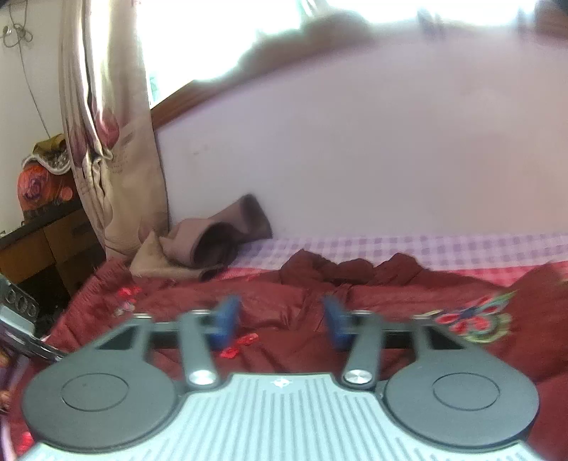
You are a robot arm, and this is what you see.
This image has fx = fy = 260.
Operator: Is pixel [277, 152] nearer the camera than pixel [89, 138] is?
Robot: Yes
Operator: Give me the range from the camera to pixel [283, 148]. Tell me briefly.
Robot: Somewhere near 45.9 cm.
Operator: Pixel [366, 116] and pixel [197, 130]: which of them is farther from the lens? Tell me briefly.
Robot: It's pixel [197, 130].
